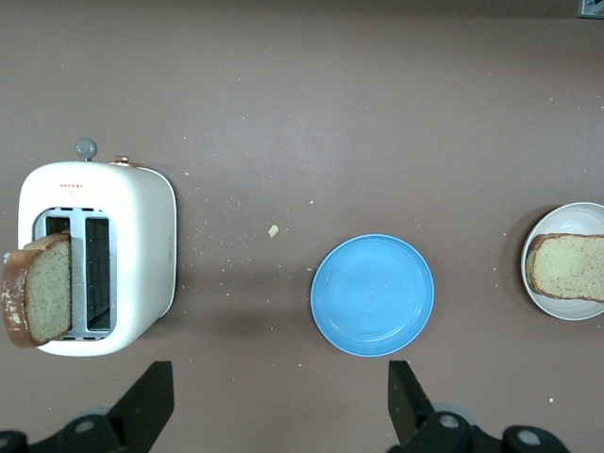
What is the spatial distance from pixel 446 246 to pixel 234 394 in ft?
1.389

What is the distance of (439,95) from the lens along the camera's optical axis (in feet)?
1.885

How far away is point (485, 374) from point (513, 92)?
1.552ft

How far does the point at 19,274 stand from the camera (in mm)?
329

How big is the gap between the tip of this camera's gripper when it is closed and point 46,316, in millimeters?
321

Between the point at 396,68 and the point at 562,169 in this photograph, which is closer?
the point at 396,68

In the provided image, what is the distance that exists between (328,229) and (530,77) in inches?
16.04

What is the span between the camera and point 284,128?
1.839ft

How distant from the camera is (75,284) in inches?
15.93

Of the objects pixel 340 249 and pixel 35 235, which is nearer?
pixel 35 235

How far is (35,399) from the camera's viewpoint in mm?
570

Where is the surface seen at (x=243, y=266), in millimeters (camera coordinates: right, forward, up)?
(-98, 576, -57)

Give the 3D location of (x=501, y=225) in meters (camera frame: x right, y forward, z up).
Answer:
(0.327, 0.604, 0.009)

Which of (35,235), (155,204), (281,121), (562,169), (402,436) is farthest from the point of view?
(562,169)

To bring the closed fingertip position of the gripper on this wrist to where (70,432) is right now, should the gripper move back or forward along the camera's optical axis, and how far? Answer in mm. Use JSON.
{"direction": "back", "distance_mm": 63}

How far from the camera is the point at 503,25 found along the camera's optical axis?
22.51 inches

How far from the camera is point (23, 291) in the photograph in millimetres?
328

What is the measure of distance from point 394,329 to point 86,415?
1.791ft

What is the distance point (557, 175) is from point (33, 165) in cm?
82.4

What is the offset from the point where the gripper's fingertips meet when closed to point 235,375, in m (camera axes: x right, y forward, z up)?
(-0.103, 0.428, -0.172)

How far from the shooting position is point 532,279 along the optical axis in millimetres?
599

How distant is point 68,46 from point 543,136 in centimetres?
74.4

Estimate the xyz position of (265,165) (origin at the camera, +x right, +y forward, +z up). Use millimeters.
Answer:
(-61, 564, 100)

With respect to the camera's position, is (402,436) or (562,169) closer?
(402,436)

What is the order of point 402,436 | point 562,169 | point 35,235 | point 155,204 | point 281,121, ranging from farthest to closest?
point 562,169, point 281,121, point 155,204, point 35,235, point 402,436

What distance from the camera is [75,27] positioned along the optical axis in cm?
52.2

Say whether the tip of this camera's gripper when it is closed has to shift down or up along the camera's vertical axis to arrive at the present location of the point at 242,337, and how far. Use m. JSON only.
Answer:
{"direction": "down", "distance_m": 0.109}
